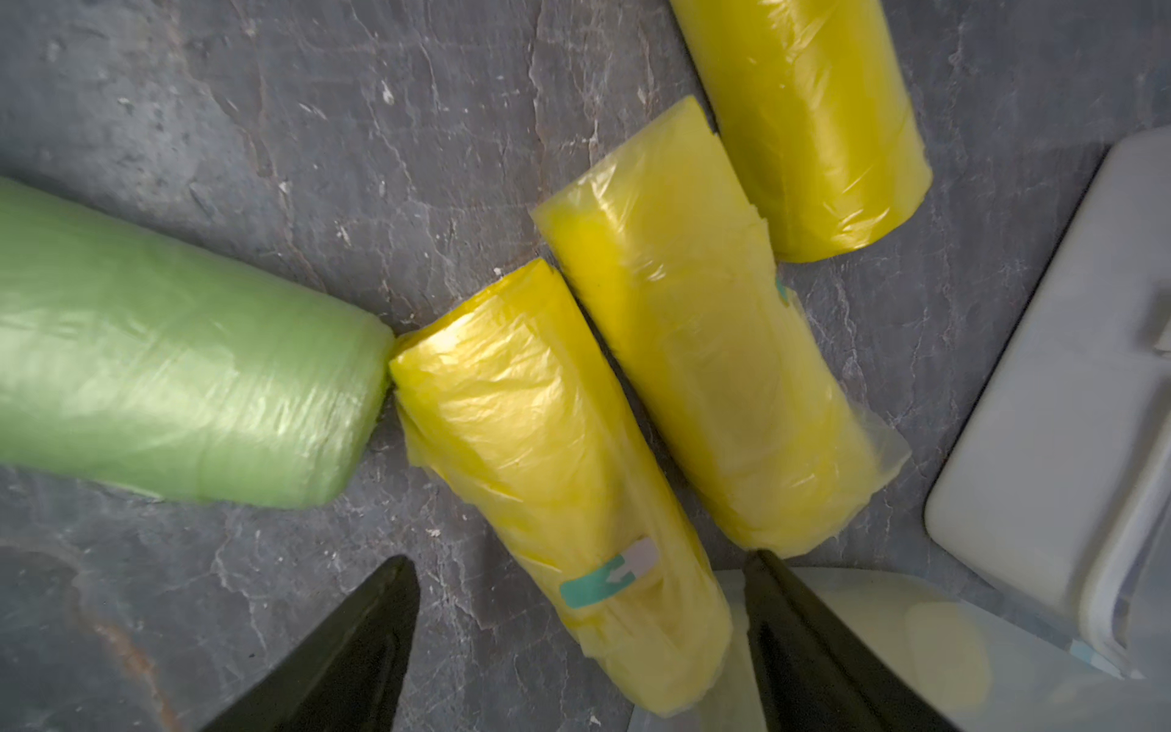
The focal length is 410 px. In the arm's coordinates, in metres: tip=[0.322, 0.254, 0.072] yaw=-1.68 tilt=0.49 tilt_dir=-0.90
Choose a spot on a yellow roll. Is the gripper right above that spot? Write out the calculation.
Yellow roll: pixel (557, 482)
Spot straight below the gripper: (549, 533)
Gap right in the image: about 0.001 m
Gap up in the image: about 0.015 m
Image right, in the arm's axes = (cos(yaw), sin(yaw)) = (cos(-1.68), sin(-1.68)) = (-0.109, -0.994)
Image up, in the arm's axes = (-sin(yaw), cos(yaw)) = (0.994, -0.109)
Move = gap right * image right + gap up * image up = 0.001 * (-0.109, -0.994) + 0.015 * (0.994, -0.109) = (0.015, -0.003) m
Goal = tip + move = (0.322, 0.254) + (0.015, -0.003) = (0.337, 0.251) m
Distance to move = sqrt(0.015^2 + (-0.003)^2) = 0.015 m
Lined up (within 0.02 m)? 0.015 < 0.02, so yes
